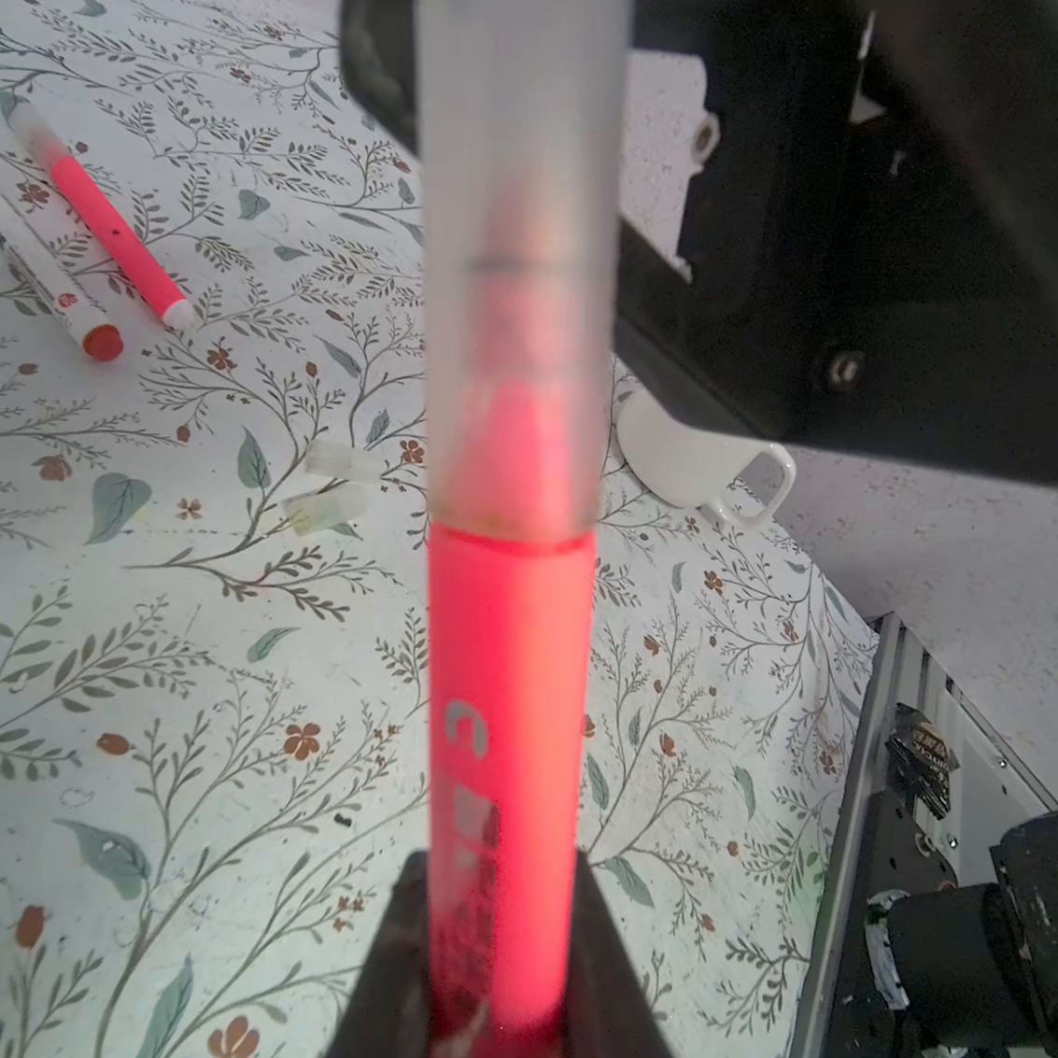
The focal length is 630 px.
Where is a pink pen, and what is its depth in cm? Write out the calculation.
Pixel: (126, 248)
Opposite edges: (12, 105), (189, 328)
Apparent span = √((189 - 12)² + (328 - 105)²) = 285 px
Real span ≈ 14.0 cm
Distance from the camera = focal length · real span / apparent span = 630 · 14.0 / 285 = 30.9 cm
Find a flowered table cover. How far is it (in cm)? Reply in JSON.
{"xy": [45, 747], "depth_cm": 19.9}
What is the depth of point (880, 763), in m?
0.44
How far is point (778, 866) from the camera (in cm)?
34.4
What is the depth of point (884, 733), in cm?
46.6
